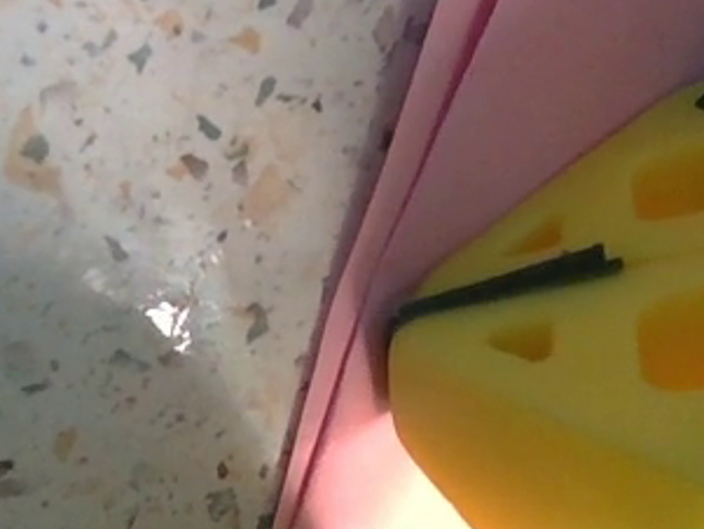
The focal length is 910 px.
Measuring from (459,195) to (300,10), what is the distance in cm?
2.6

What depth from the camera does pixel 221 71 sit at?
7.1 centimetres

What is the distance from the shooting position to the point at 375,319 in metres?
0.088

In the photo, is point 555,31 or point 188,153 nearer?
point 188,153

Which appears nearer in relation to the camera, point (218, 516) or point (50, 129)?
point (50, 129)

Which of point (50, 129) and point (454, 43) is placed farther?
point (454, 43)

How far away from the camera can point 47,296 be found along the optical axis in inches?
2.63

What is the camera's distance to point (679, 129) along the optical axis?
0.090 metres

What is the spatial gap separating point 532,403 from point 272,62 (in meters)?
0.034

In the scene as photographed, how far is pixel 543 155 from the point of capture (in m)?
0.094

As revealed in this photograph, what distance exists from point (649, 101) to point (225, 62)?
0.053m

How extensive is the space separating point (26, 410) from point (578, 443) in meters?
0.042

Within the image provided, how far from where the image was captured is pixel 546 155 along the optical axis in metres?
0.094

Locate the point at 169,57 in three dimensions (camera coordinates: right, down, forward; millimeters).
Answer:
(-14, -15, 67)

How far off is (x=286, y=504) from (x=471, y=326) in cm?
2.6

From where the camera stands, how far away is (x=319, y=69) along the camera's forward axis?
76 millimetres

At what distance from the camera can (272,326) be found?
81mm

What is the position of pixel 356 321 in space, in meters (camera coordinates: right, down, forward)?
(0.000, 0.005, 0.087)

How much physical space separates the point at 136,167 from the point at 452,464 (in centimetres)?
4.0

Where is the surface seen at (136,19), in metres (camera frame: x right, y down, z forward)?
(-0.015, -0.018, 0.065)

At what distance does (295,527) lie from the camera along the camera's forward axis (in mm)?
90
